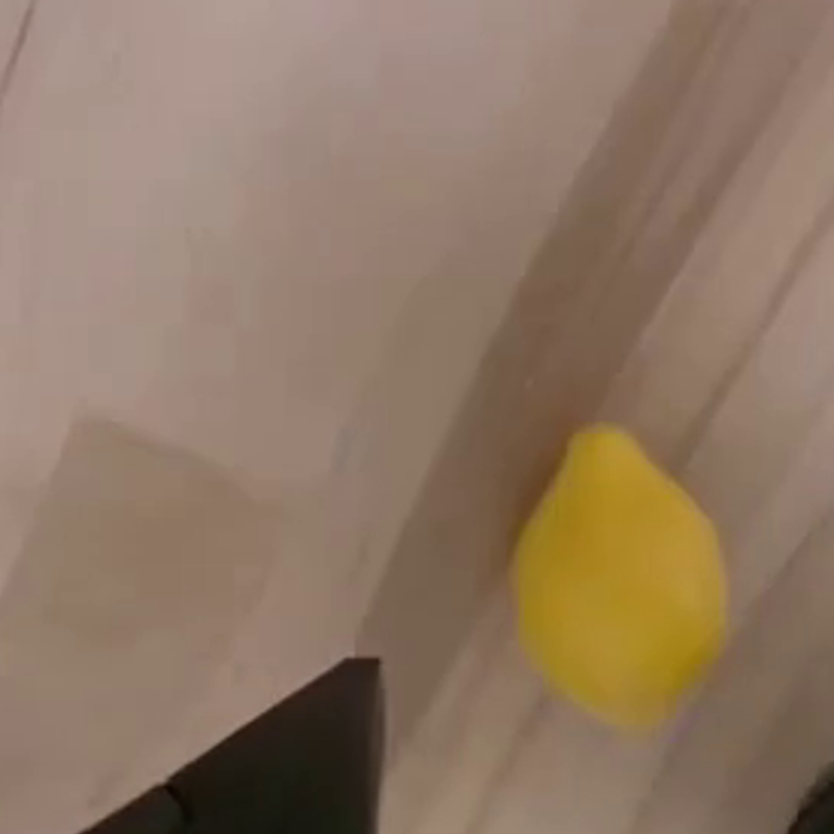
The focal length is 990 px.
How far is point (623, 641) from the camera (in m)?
0.192
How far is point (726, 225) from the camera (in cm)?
20.5
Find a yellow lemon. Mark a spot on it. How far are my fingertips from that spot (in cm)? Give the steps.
Where the fingertips would meet: pixel (612, 703), depth ≈ 10.9 cm
Yellow lemon: pixel (617, 562), depth ≈ 19.1 cm
Forward = object depth - fingertip depth = 19.1 - 10.9 = 8.2 cm
Right of the fingertips ≈ 0.9 cm
Down from the fingertips ≈ -1.3 cm
Distance = sqrt(forward^2 + right^2 + down^2) = sqrt(8.2^2 + 0.9^2 + (-1.3)^2) = 8.4 cm
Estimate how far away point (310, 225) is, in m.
0.188
